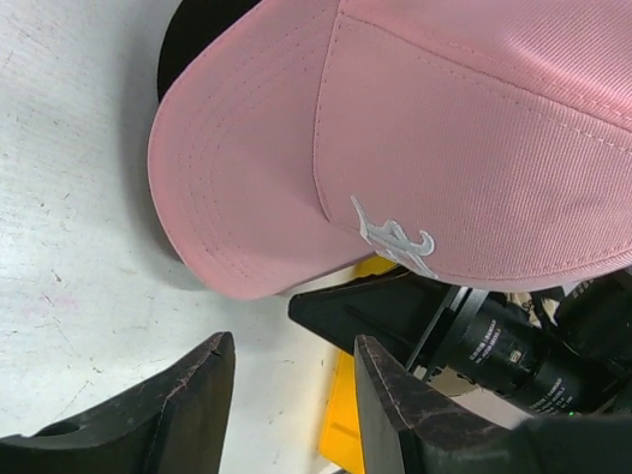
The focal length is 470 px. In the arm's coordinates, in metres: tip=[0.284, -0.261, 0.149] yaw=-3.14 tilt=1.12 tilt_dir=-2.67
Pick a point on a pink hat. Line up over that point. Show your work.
Pink hat: pixel (507, 147)
Going straight down, the gripper lands at: (41, 266)
Gap right in the image: about 0.053 m
Gap up in the image: about 0.057 m
Image right, in the arm's axes = (cos(yaw), sin(yaw)) = (cos(-3.14), sin(-3.14)) = (-1.000, -0.002)
Image up, in the arm's axes = (-sin(yaw), cos(yaw)) = (0.002, -1.000)
Move = gap right * image right + gap up * image up = 0.053 * (-1.000, -0.002) + 0.057 * (0.002, -1.000) = (-0.053, -0.057) m
Target = tip + move = (0.284, -0.261) + (-0.053, -0.057) = (0.231, -0.318) m
Length of the move = sqrt((-0.053)^2 + (-0.057)^2) = 0.078 m
Lined up to begin with (within 0.02 m)? 0.078 >= 0.02, so no
